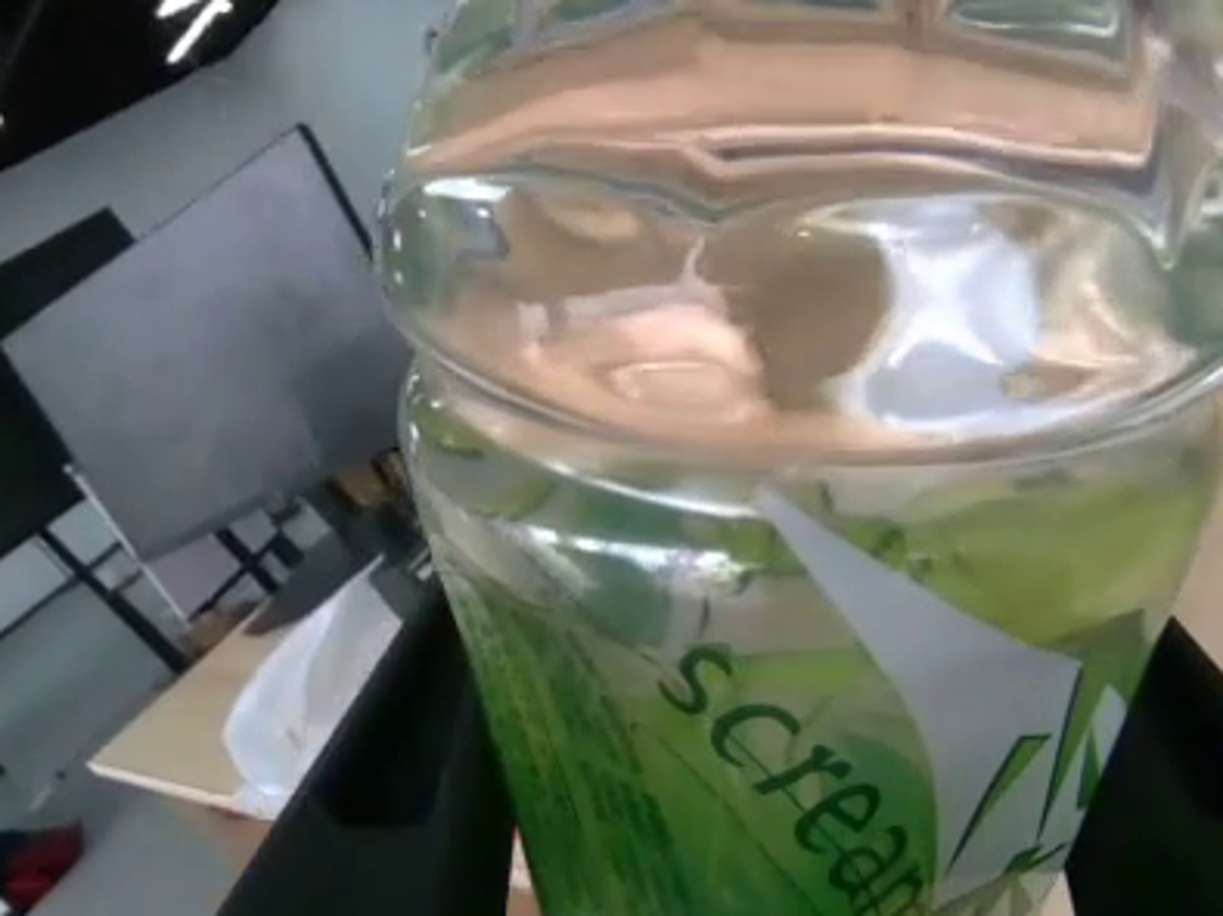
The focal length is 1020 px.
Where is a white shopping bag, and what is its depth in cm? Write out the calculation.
Pixel: (308, 681)
Endpoints: (243, 778), (371, 584)
Apparent size = sqrt((371 - 243)^2 + (778 - 584)^2) = 232 px
Actual size: about 16.1 cm
Depth = focal length * actual size / apparent size = 1020 * 16.1 / 232 = 70.8 cm
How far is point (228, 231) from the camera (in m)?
0.976
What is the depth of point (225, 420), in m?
1.089
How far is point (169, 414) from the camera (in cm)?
111.5
